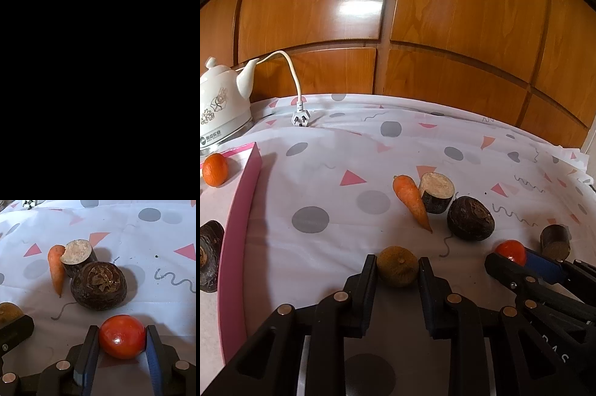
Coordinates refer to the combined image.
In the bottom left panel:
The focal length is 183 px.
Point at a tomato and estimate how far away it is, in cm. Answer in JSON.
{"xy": [122, 336], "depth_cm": 10.5}
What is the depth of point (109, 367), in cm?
10.8
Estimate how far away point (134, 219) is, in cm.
22.9
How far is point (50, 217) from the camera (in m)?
0.250
